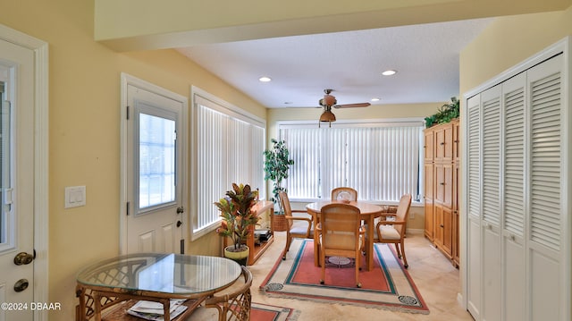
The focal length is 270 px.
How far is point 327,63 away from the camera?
3.07 meters

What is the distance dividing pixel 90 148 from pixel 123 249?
81 cm

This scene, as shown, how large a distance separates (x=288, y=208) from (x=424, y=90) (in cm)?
279

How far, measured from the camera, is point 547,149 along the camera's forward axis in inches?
60.8

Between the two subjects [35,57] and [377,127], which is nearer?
[35,57]

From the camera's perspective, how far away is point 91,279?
1636mm

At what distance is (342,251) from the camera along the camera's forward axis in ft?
10.3

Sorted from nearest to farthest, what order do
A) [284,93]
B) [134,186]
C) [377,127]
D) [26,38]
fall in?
[26,38]
[134,186]
[284,93]
[377,127]

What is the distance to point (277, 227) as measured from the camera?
5.52 m

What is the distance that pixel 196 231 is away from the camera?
3135 millimetres

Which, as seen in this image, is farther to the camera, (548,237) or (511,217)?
(511,217)

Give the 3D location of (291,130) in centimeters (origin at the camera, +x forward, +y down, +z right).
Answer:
(593, -64, 13)

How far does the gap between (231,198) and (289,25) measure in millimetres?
2304

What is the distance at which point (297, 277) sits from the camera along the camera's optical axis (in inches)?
131

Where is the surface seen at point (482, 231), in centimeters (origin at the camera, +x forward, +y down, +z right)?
(228, 59, 163)

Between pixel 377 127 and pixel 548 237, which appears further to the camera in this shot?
pixel 377 127

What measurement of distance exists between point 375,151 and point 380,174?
0.47m

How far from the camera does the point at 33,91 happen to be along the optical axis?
1.48 meters

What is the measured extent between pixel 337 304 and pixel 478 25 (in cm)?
277

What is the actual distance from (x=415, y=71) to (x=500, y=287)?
7.92ft

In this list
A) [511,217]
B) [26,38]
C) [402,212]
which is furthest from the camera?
[402,212]

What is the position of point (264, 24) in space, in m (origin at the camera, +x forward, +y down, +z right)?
(1.59, -0.79, -0.12)

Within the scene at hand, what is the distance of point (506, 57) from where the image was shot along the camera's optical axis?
6.39 ft
